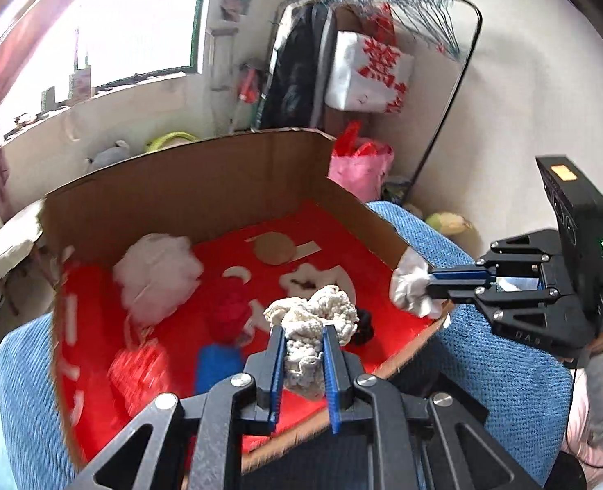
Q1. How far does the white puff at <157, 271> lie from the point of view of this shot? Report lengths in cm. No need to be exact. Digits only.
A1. 21

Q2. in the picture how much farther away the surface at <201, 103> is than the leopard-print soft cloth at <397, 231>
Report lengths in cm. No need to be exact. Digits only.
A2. leopard-print soft cloth not visible

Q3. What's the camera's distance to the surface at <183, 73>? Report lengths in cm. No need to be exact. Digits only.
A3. 121

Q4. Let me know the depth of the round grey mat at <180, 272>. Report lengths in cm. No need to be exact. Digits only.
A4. not in frame

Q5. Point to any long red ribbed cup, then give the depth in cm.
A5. long red ribbed cup not found

